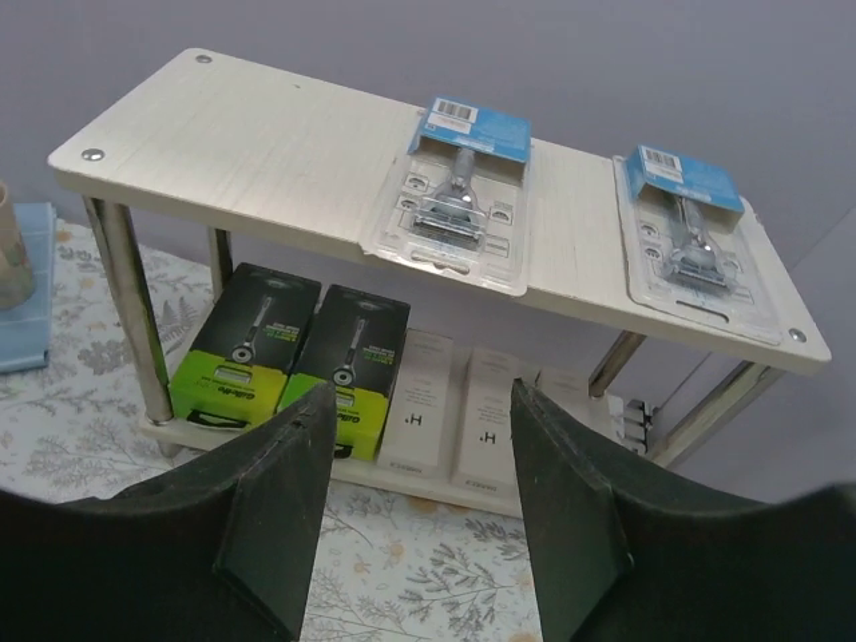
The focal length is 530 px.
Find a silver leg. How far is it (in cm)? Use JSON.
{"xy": [109, 217], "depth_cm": 33.4}
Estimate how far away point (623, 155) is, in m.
0.527
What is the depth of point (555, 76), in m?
0.494
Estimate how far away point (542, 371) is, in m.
0.617
